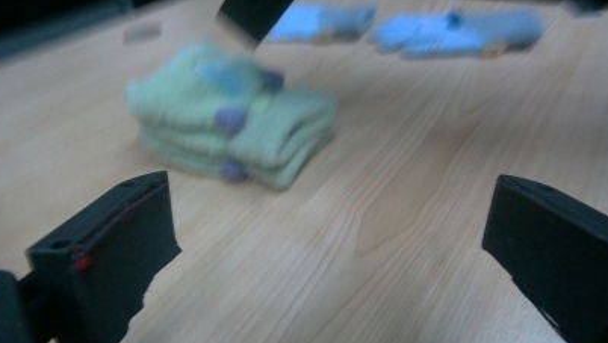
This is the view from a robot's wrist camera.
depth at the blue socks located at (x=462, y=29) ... 29.3 centimeters
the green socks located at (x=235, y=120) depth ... 18.0 centimeters
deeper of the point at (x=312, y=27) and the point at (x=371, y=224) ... The point at (x=312, y=27)
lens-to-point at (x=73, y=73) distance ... 34.0 centimeters
